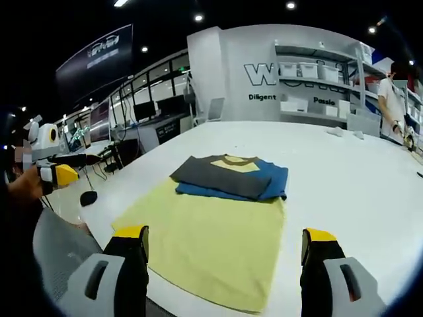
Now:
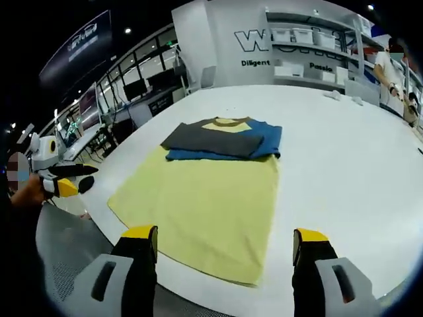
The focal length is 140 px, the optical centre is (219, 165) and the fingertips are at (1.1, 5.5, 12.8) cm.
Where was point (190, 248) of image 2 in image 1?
[197, 278]
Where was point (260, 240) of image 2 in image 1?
[266, 274]
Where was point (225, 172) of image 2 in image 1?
[234, 212]
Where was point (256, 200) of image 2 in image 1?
[262, 240]
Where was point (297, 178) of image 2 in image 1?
[300, 219]
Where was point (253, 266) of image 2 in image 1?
[258, 296]
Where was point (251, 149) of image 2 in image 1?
[259, 191]
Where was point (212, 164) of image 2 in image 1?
[221, 202]
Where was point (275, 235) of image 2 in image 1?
[280, 270]
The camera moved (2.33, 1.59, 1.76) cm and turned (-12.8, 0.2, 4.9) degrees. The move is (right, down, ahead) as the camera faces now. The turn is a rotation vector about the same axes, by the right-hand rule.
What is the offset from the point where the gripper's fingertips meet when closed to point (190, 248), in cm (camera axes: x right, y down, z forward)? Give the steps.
Match in image 1: (197, 278)
Lens distortion: too large to triangulate
Depth: about 17.4 cm
Right of the camera: about -4.2 cm
Down from the camera: about 12.0 cm
Offset = (right, down, depth) - fingertips = (-4.2, 12.0, 17.4) - (1.1, 5.5, 12.8) = (-5.3, 6.5, 4.6) cm
Would the fingertips close on that exact spot? no
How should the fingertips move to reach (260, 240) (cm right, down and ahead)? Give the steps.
Match in image 1: (266, 274)
Lens distortion: too large to triangulate
Depth: about 16.5 cm
Right of the camera: about 5.6 cm
Down from the camera: about 10.1 cm
Offset = (right, down, depth) - fingertips = (5.6, 10.1, 16.5) - (1.1, 5.5, 12.8) = (4.5, 4.6, 3.7) cm
Would the fingertips close on that exact spot? no
